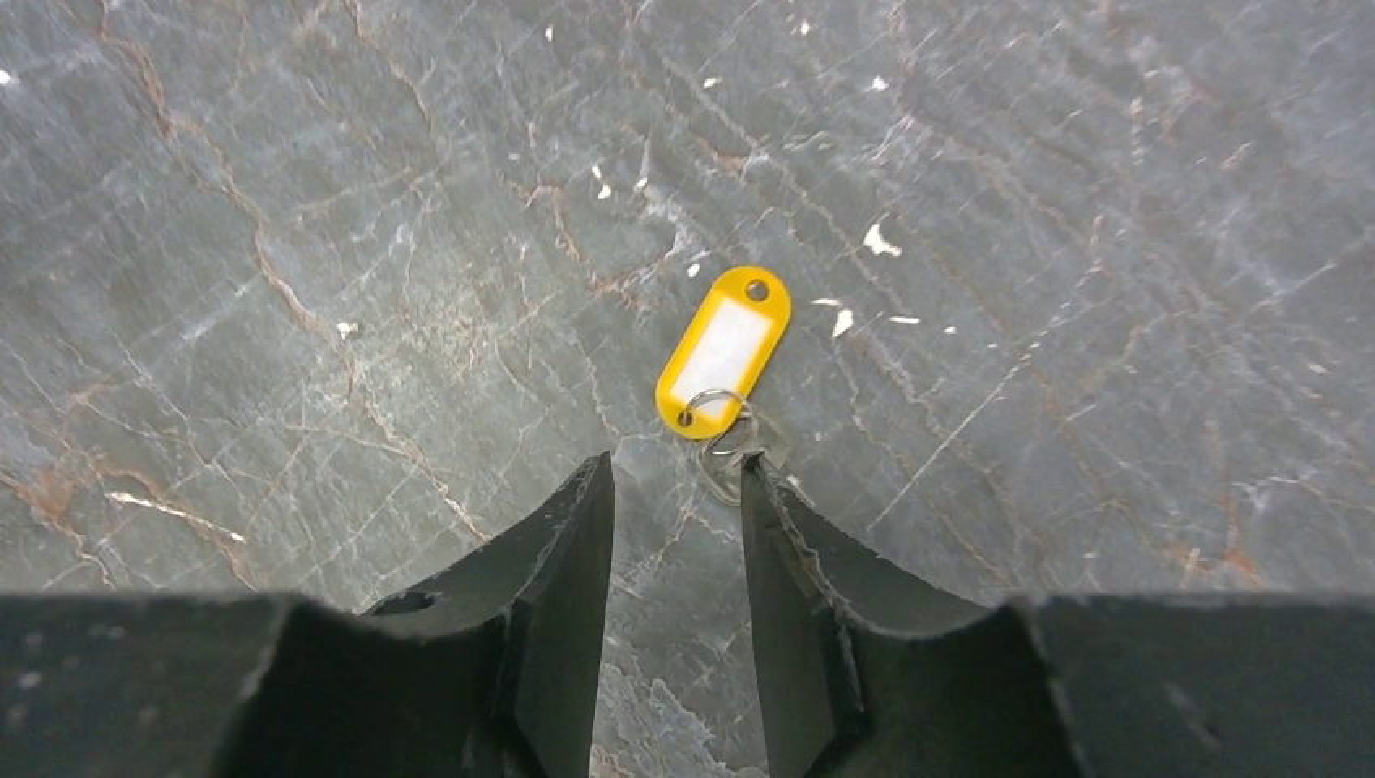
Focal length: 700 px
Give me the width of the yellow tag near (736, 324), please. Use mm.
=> 22 mm
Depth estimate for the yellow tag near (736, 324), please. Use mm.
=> 183 mm
